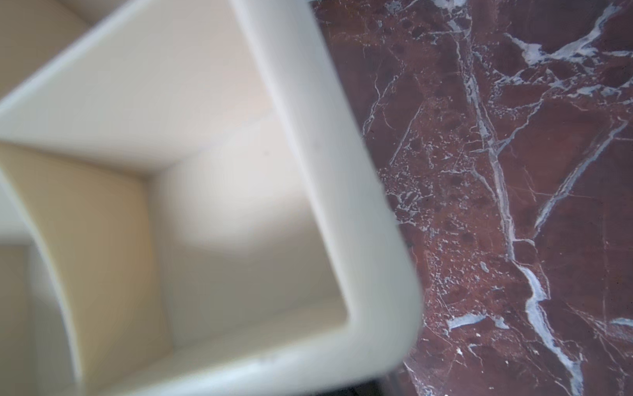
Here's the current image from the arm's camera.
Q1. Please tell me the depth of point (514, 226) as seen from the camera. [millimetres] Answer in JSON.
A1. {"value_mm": 254}

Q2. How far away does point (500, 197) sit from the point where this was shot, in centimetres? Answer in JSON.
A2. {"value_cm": 26.0}

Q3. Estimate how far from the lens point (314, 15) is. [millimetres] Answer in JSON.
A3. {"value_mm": 343}

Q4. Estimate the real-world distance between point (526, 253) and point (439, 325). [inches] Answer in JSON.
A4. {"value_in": 3.9}

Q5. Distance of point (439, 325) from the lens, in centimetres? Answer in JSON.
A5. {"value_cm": 25.7}

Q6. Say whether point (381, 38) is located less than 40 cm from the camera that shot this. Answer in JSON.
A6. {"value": true}

